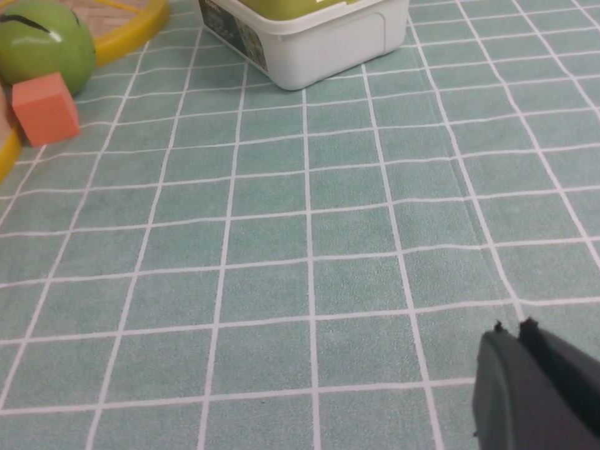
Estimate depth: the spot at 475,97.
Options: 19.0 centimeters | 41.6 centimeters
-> 41.6 centimeters
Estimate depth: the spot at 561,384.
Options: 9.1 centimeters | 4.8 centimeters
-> 9.1 centimeters
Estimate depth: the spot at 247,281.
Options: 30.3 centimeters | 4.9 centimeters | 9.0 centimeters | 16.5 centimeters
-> 30.3 centimeters
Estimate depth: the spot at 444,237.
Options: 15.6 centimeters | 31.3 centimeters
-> 31.3 centimeters
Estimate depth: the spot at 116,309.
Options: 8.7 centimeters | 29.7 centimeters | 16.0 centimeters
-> 29.7 centimeters
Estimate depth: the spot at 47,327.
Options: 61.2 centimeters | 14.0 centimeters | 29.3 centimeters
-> 29.3 centimeters
